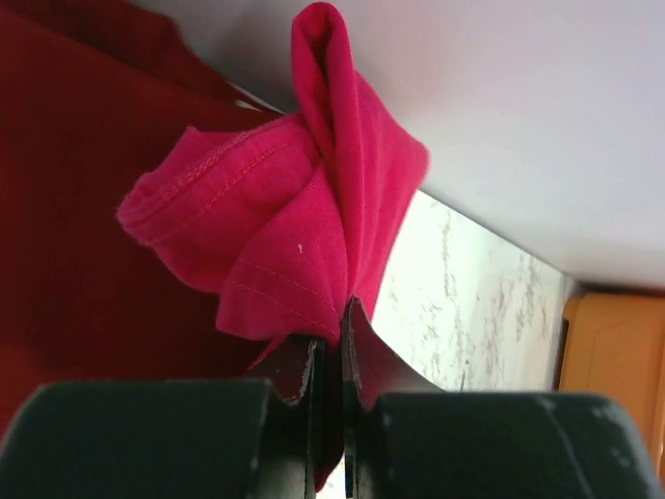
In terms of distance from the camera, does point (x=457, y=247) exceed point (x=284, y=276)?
yes
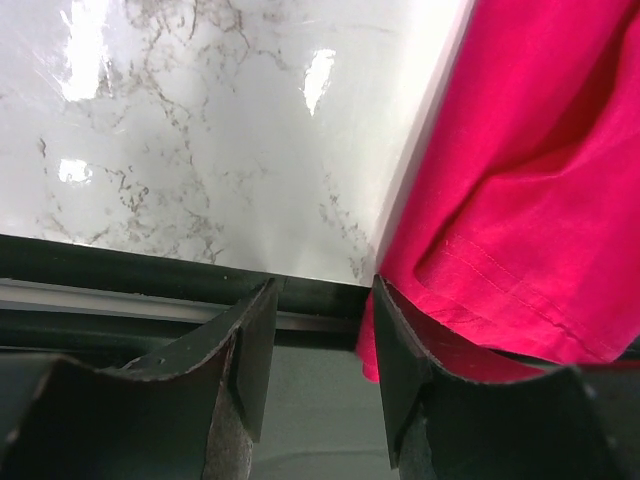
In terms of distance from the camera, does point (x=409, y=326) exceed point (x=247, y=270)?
no
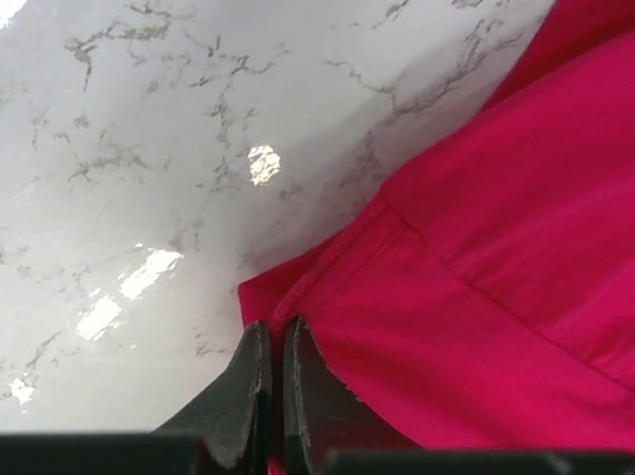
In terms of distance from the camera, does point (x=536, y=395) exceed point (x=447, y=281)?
yes
